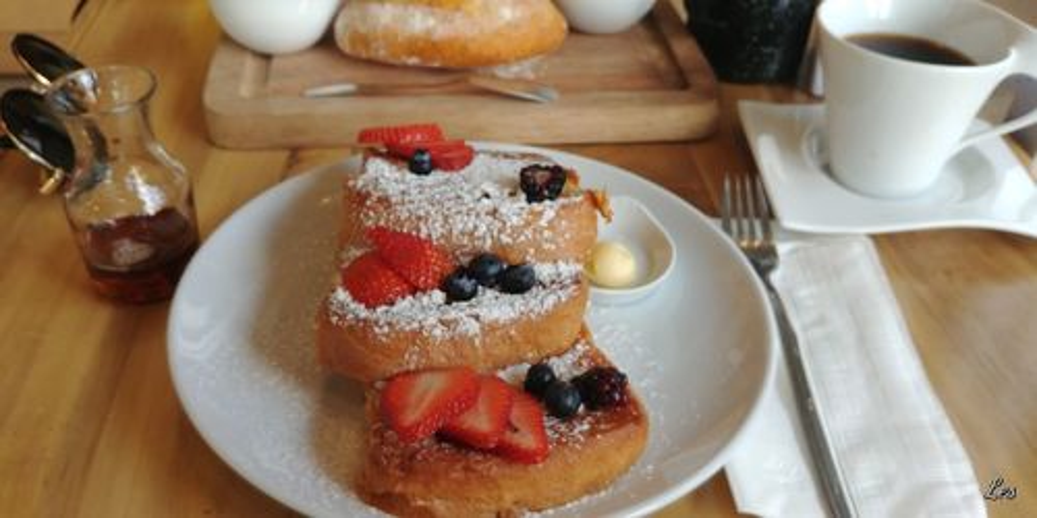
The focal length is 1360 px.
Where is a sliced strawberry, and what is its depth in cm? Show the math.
Pixel: (428, 400)
Edges: (384, 417), (478, 380)
Span in pixels = sqrt((478 - 384)^2 + (417 - 380)^2) = 101 px
Real span ≈ 3.7 cm
Distance = focal length * real span / span in pixels = 1360 * 3.7 / 101 = 49.8 cm
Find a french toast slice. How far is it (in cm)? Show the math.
Pixel: (453, 328)
Edges: (318, 347), (585, 307)
Span in pixels = sqrt((585 - 318)^2 + (347 - 307)^2) = 270 px
Real span ≈ 10.7 cm
Distance = focal length * real span / span in pixels = 1360 * 10.7 / 270 = 53.9 cm
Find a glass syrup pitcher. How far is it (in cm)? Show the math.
Pixel: (123, 185)
Edges: (94, 69), (152, 299)
Span in pixels = sqrt((152 - 94)^2 + (299 - 69)^2) = 237 px
Real span ≈ 10.5 cm
Distance = focal length * real span / span in pixels = 1360 * 10.5 / 237 = 60.3 cm
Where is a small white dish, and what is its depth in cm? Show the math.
Pixel: (639, 247)
Edges: (633, 301), (639, 202)
Span in pixels = sqrt((639 - 633)^2 + (301 - 202)^2) = 99 px
Real span ≈ 4.6 cm
Distance = focal length * real span / span in pixels = 1360 * 4.6 / 99 = 63.2 cm
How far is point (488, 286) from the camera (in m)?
0.561
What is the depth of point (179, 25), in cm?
82.6
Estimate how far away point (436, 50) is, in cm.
73.1
